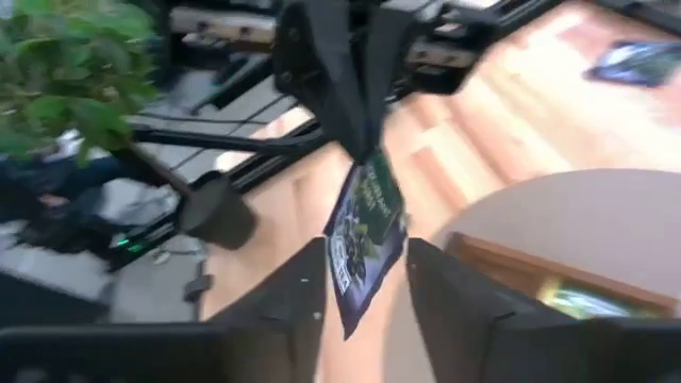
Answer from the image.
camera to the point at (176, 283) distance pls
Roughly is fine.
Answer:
24 inches.
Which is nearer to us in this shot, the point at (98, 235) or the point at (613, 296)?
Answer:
The point at (613, 296).
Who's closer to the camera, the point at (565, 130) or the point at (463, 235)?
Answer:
The point at (463, 235).
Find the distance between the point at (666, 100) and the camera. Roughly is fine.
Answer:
14 inches.
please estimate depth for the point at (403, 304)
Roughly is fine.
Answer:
15 inches.
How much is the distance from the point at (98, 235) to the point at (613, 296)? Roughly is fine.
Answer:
33 inches.
